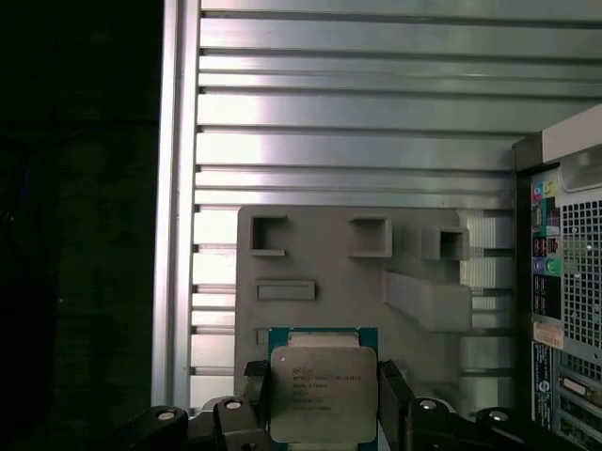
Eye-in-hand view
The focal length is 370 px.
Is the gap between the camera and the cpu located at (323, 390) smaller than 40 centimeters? yes
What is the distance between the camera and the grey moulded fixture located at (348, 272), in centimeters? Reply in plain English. The estimated depth of the grey moulded fixture located at (348, 272) from the camera is 36.2 centimeters.
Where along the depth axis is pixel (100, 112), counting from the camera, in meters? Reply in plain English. The distance between the lens and pixel (100, 112) is 1.195 meters.
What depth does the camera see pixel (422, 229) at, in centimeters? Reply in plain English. Measured from the camera, pixel (422, 229) is 35.7 centimeters away.
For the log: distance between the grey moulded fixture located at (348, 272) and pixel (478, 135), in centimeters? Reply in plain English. The distance from the grey moulded fixture located at (348, 272) to pixel (478, 135) is 19.5 centimeters.
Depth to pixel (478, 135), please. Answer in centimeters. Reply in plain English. Measured from the camera, pixel (478, 135) is 38.1 centimeters away.
